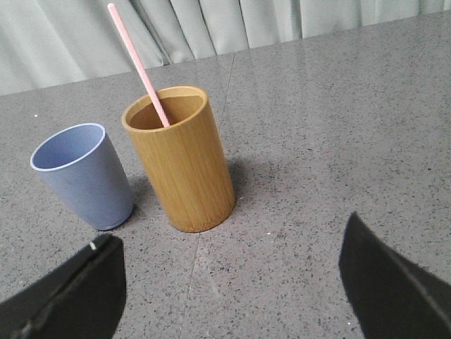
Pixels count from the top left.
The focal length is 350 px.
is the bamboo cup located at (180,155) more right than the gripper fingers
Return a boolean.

false

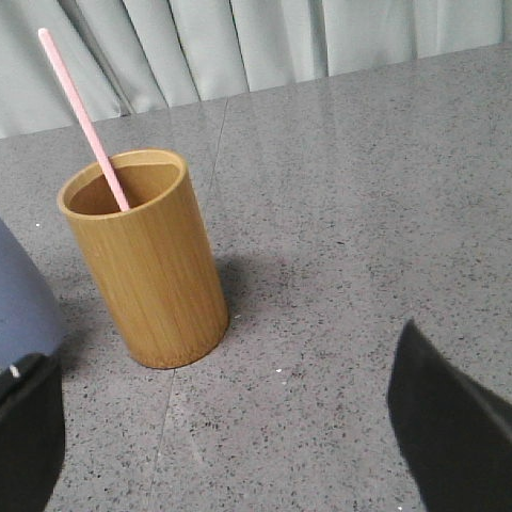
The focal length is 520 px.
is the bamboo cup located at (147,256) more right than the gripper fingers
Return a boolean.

false

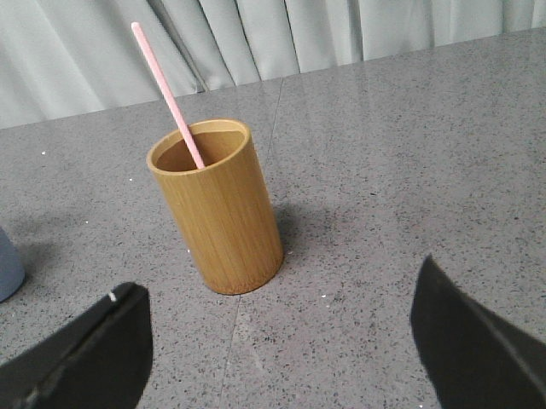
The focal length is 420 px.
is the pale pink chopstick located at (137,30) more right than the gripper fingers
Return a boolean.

false

